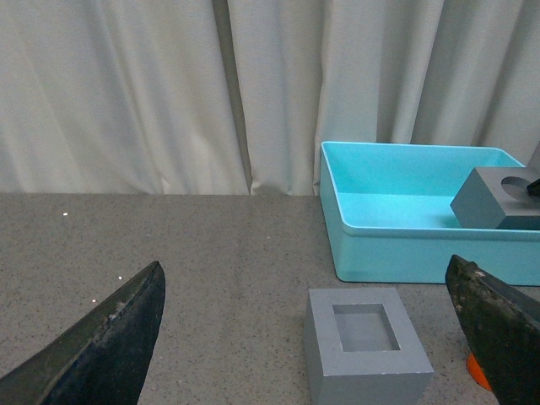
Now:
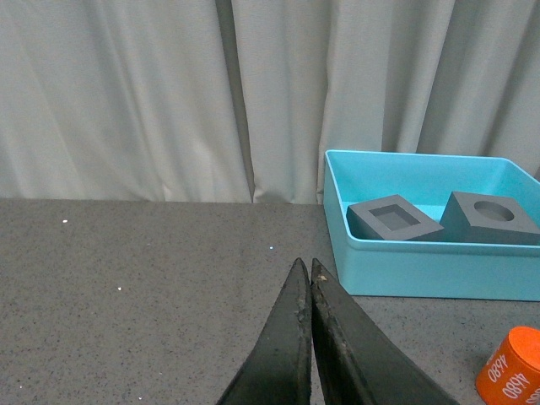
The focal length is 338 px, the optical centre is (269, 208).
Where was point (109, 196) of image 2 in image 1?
[108, 189]
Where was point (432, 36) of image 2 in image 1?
[424, 28]
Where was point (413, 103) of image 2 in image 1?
[407, 94]
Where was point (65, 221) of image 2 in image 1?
[65, 214]
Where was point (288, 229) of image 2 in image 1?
[285, 220]
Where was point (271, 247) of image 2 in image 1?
[268, 237]
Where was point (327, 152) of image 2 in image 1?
[323, 143]
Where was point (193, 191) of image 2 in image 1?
[191, 184]
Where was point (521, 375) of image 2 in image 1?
hidden
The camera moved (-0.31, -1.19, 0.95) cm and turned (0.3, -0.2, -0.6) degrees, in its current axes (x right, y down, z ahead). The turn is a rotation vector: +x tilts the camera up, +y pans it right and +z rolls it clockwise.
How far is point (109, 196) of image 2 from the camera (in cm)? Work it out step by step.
Match in image 1: (108, 189)
Lens distortion: small
Corrected for the turn = (108, 189) rotated by (-0.3, 0.2, 0.6) degrees = (110, 189)
Parallax in y = 189 - 196 = -7 px, too small to triangulate
Estimated depth: about 60.6 cm
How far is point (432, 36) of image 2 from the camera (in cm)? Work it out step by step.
Match in image 1: (424, 28)
Lens distortion: small
Corrected for the turn = (424, 28) rotated by (-0.3, 0.2, 0.6) degrees = (427, 32)
Parallax in x = 427 - 432 = -5 px, too small to triangulate
Estimated depth: about 46.6 cm
